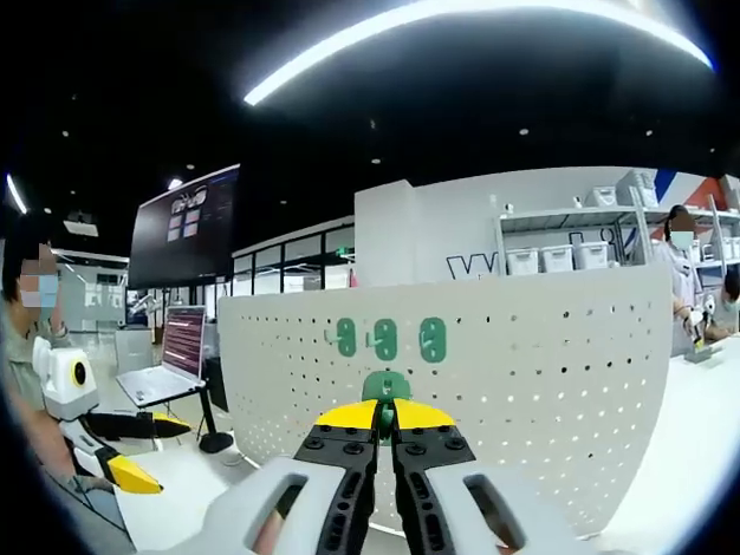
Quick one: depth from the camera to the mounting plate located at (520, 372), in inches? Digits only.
7.3
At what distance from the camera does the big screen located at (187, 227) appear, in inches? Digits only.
24.2
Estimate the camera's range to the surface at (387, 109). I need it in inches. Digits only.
73.3
